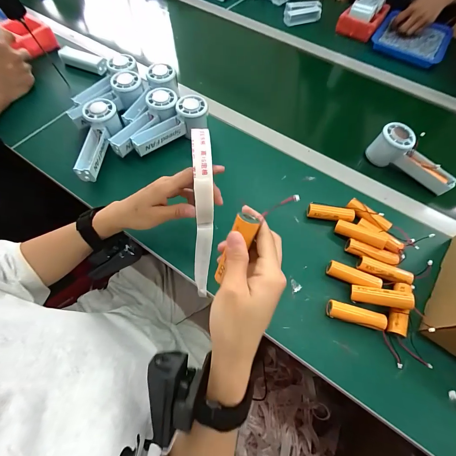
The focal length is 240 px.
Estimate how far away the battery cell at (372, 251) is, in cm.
36.6
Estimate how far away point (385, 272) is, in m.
0.347
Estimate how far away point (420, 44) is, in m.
0.642
